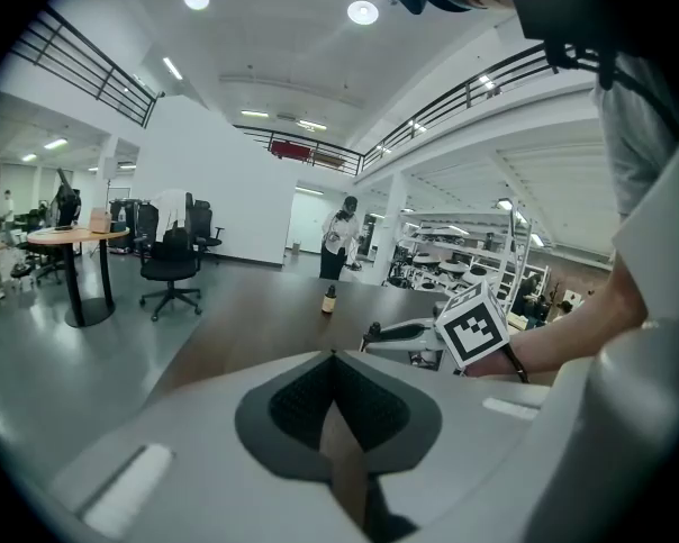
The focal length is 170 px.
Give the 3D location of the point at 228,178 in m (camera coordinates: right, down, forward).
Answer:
(-2.133, -1.819, 2.672)

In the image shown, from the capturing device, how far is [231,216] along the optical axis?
2893 mm

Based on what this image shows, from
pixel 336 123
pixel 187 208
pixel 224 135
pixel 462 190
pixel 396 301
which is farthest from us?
pixel 336 123

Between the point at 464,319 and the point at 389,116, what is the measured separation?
628.7 centimetres

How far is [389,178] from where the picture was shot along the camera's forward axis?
10.427 ft

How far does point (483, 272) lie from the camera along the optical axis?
1.420m

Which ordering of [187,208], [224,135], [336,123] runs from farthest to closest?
[336,123] > [224,135] > [187,208]

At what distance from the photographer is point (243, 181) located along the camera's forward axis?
2800 mm

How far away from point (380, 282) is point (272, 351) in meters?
2.931

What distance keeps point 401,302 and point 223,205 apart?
3.579m

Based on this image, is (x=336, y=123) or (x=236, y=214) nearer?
(x=236, y=214)

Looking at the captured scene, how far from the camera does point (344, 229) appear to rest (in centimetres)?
202.8

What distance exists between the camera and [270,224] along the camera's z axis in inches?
127.57

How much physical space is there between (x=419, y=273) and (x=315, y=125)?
735.9 centimetres

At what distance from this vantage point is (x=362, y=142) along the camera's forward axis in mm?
5553

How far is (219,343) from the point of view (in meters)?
0.233

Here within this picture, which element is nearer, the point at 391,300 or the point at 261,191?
the point at 391,300

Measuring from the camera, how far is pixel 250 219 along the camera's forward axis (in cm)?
305.7

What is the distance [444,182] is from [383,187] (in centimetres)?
153.1

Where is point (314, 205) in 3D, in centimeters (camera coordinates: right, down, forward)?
(-86.3, -229.5, 557.8)

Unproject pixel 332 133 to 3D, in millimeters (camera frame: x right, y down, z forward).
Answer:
(-278, -6280, 6422)

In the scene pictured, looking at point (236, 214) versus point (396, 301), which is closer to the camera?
point (396, 301)

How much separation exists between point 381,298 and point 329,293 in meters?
0.307
